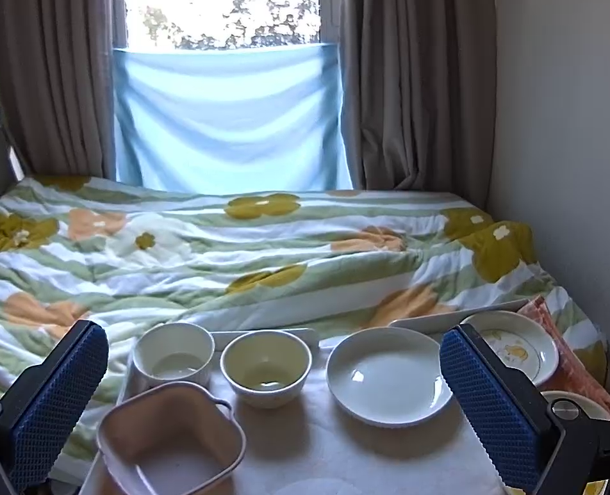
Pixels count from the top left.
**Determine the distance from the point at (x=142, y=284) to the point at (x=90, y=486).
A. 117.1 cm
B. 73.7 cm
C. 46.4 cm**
B

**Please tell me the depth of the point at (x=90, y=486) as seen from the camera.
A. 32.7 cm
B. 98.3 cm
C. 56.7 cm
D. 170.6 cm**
A

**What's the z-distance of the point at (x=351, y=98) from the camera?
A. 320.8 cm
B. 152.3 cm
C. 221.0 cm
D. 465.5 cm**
B

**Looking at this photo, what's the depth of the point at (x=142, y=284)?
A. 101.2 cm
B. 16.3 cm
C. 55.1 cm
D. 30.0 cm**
A

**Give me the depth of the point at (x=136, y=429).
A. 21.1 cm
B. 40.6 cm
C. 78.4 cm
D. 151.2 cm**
B

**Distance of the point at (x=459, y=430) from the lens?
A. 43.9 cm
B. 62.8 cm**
A

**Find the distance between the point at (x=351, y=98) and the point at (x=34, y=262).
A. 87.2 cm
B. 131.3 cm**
B

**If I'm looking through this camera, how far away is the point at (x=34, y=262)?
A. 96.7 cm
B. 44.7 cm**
A

